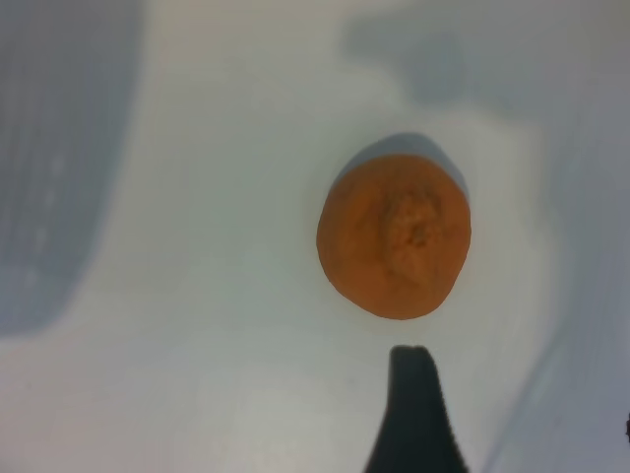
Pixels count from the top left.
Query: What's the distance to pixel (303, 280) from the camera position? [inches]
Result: Maybe 13.4 inches.
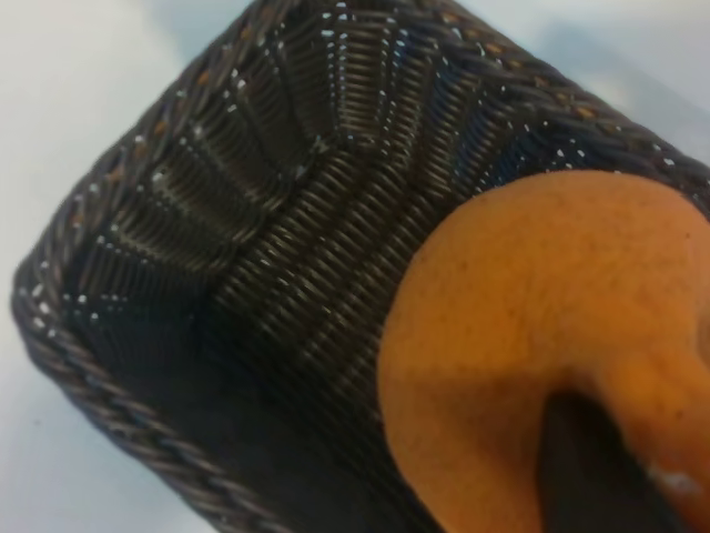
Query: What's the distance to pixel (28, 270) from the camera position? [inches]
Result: Maybe 8.8 inches.
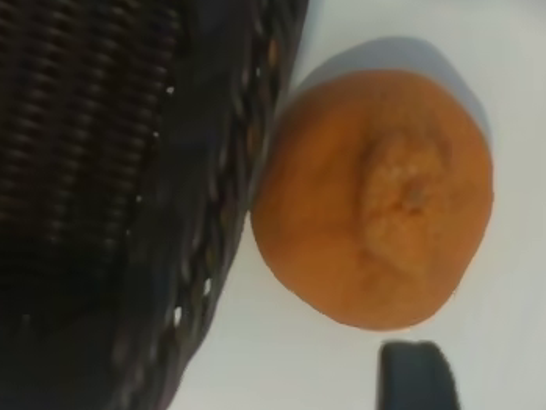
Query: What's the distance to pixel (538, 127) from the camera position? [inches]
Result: Maybe 14.0 inches.
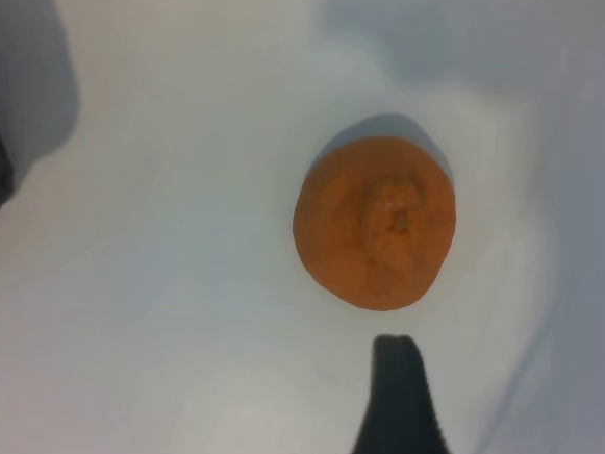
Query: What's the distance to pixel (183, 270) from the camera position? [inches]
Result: Maybe 13.2 inches.
